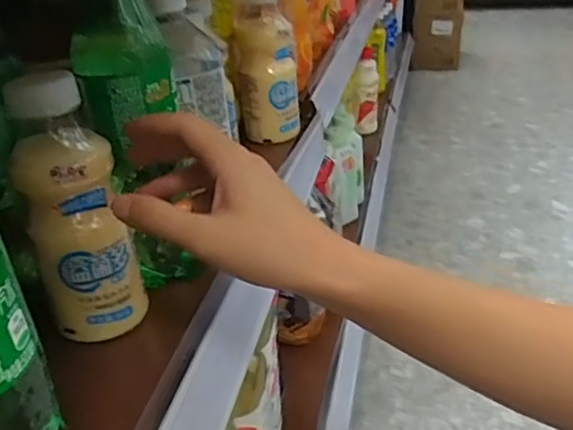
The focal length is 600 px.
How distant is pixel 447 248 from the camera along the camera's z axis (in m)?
1.324

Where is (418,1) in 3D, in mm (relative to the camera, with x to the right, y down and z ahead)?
(531, -861, 2455)

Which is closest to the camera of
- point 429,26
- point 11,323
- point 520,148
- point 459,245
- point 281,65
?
point 11,323

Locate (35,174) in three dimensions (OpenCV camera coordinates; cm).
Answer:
(-14.1, -2.3, 33.5)

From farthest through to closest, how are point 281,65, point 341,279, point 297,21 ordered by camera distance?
point 297,21, point 281,65, point 341,279

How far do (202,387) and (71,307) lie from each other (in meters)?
0.097

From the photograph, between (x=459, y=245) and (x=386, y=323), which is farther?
(x=459, y=245)

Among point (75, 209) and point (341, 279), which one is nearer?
point (341, 279)

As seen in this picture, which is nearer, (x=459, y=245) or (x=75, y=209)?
(x=75, y=209)

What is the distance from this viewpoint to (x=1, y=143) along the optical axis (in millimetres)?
362

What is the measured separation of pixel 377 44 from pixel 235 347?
143.9 centimetres

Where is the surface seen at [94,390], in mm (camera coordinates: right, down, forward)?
(-126, 115, 390)

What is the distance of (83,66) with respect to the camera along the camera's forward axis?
36.3cm

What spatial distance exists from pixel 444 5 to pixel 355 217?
5.572ft

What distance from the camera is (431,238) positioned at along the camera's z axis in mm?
1358

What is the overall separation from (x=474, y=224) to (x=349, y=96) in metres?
0.422

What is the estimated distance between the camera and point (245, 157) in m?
0.325

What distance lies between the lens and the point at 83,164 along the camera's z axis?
33.9cm

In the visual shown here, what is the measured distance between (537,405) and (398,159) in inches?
59.17

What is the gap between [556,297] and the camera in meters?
1.150

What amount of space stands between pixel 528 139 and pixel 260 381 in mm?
1608

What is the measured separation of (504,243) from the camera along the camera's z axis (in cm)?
132.0

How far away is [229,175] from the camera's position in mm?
312
